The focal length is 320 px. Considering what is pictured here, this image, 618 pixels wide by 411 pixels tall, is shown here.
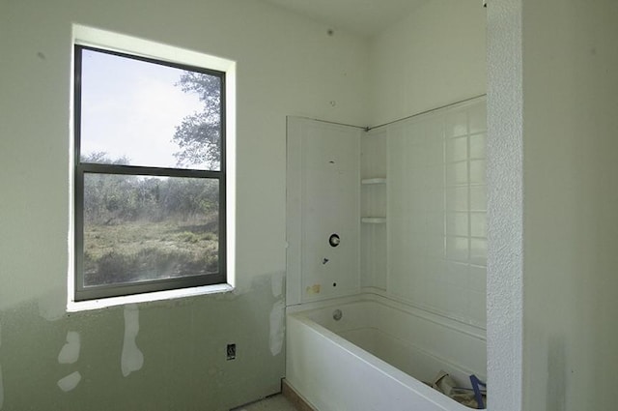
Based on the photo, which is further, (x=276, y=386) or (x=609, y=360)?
(x=276, y=386)

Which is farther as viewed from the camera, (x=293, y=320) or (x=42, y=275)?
(x=293, y=320)

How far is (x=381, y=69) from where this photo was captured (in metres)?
2.66

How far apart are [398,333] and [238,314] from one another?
1231 millimetres

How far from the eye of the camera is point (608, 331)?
111 cm

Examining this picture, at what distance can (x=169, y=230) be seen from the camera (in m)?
2.11

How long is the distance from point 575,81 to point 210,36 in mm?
1980

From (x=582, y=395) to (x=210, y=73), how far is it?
2562 mm

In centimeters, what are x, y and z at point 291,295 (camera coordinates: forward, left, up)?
(235, 13, -67)

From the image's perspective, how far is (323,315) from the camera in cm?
247

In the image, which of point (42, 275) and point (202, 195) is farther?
point (202, 195)

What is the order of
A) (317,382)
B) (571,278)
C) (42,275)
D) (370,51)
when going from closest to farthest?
(571,278)
(42,275)
(317,382)
(370,51)

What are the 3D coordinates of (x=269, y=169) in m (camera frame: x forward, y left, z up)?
(2.29, 0.28, 0.26)

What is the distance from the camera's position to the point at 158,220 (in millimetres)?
2074

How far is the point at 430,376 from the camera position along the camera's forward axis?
7.09ft

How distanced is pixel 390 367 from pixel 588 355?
78 centimetres

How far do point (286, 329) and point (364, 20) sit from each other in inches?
96.3

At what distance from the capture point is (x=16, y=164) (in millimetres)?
1603

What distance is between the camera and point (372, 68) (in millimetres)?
2756

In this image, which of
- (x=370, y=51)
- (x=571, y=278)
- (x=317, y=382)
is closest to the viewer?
(x=571, y=278)

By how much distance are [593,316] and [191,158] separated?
222 centimetres

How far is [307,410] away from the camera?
2000mm

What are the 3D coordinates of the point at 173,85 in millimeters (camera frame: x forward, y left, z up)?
(2152, 924, 816)
